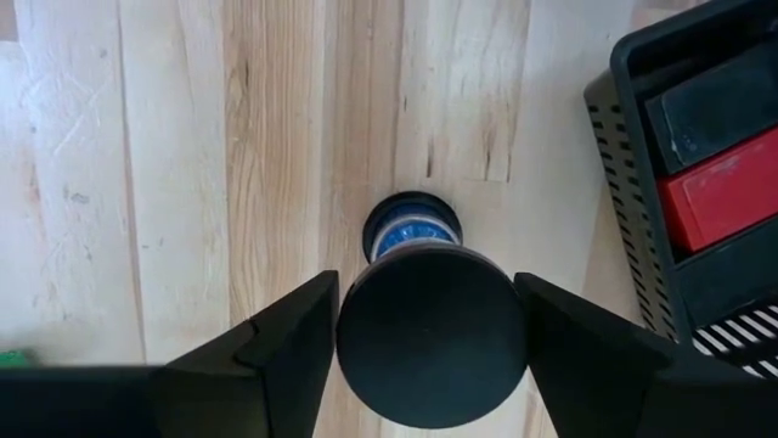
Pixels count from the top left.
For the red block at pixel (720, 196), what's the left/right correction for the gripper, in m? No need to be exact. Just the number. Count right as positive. 0.13
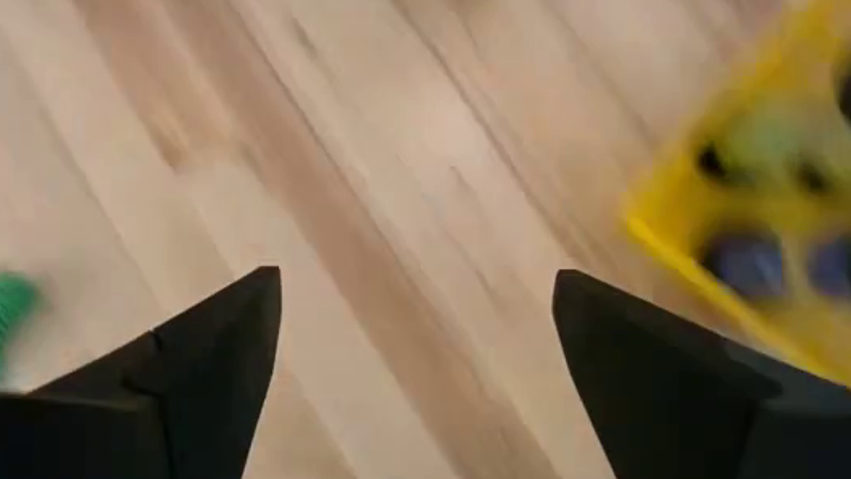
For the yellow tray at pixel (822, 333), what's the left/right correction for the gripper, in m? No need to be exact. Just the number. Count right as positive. 0.21
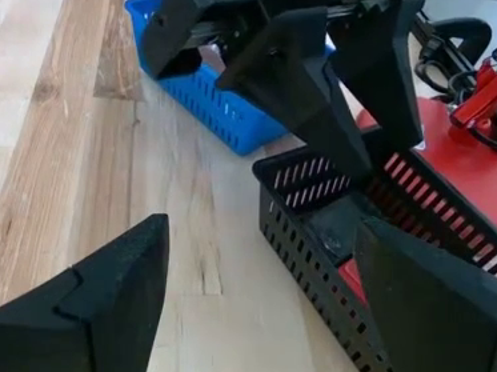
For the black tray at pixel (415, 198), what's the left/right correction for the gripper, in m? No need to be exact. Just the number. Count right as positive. 0.11
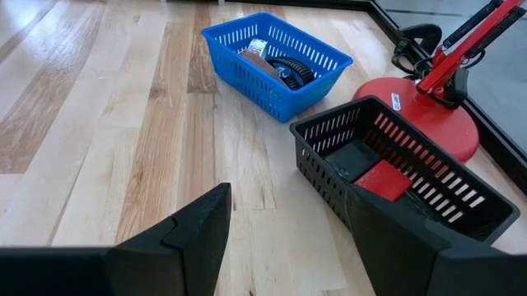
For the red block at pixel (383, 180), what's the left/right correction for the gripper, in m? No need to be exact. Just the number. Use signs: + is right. 0.10
